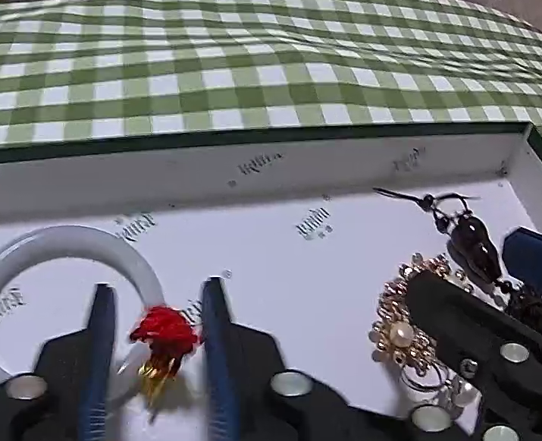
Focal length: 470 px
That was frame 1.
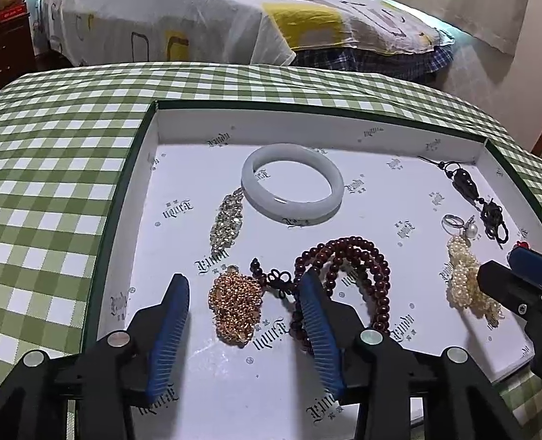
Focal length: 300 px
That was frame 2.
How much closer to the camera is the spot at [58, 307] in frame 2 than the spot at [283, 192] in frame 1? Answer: 76 mm.
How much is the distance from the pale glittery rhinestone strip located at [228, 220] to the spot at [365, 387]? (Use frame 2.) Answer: 126 mm.
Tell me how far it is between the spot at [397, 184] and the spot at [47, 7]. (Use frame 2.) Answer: 2017 mm.
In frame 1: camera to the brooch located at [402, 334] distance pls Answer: 166 mm.
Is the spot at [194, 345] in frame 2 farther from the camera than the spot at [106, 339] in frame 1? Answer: Yes.
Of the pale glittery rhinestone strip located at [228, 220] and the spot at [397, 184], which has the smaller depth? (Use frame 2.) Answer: The pale glittery rhinestone strip located at [228, 220].
